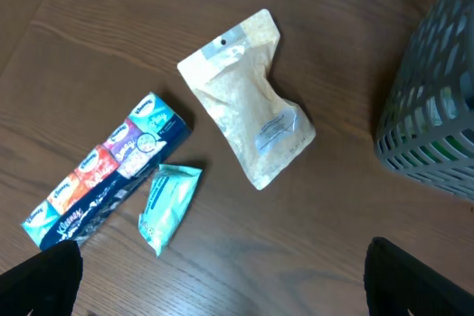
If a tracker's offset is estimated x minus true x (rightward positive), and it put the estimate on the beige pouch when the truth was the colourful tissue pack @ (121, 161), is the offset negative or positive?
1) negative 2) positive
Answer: 2
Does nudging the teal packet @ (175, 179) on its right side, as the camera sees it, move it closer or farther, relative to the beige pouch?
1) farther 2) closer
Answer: 1
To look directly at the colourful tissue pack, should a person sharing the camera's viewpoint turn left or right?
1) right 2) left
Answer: 2
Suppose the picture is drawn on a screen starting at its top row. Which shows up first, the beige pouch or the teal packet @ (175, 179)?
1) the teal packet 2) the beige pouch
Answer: 2
